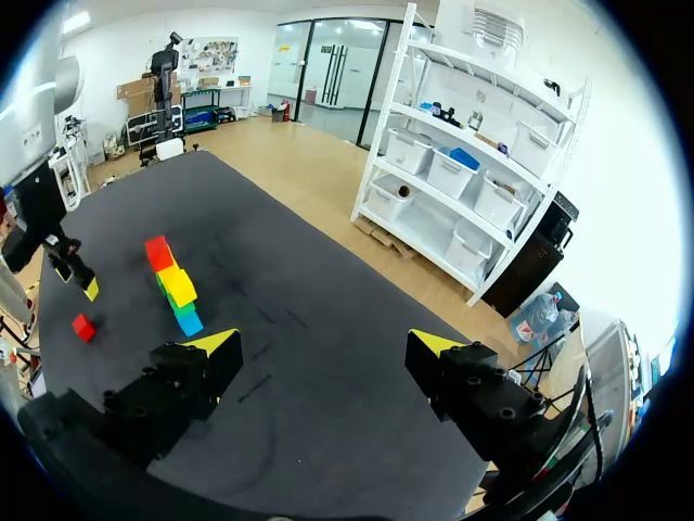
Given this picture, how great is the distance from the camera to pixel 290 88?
319.9 cm

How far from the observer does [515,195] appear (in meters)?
0.981

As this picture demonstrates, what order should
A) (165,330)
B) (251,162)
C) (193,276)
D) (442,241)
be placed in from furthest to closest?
(251,162) → (442,241) → (193,276) → (165,330)

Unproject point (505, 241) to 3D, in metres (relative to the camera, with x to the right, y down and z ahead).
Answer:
(0.997, -0.066, 1.046)

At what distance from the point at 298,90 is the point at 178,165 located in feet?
11.542

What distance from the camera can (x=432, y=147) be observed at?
1187 millimetres

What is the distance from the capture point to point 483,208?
1.114 m

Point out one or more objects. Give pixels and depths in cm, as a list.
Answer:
- top red cube (159,254): 22.4 cm

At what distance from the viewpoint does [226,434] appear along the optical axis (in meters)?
0.187

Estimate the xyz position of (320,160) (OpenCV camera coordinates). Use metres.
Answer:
(-0.140, -1.065, 2.480)

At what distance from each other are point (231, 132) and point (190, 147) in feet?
2.397

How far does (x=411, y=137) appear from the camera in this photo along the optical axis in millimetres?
1234

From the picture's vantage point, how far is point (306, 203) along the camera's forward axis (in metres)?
1.822

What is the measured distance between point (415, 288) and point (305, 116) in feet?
11.299

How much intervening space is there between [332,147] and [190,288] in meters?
3.047

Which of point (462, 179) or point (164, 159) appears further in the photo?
point (164, 159)

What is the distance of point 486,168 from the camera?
126.2 centimetres

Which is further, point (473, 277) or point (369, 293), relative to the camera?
point (473, 277)
